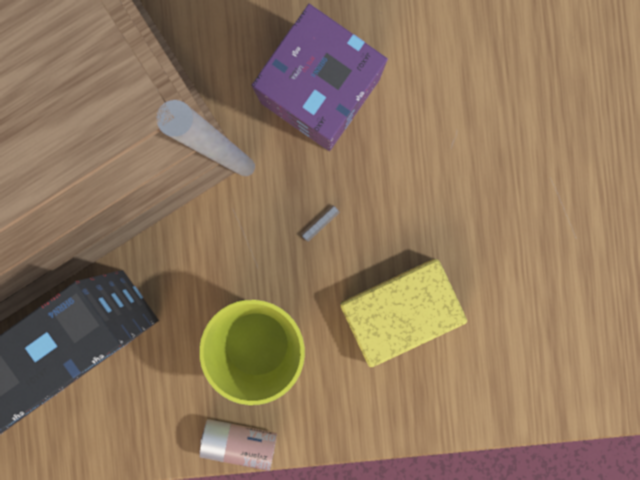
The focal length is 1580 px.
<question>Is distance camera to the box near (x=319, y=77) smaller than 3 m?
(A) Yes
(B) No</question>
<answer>A</answer>
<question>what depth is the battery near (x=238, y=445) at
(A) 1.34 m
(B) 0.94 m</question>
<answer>A</answer>
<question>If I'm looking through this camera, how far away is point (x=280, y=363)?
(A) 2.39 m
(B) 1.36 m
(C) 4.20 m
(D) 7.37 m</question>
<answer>B</answer>
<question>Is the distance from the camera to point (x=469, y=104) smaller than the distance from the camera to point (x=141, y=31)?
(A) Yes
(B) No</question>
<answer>B</answer>
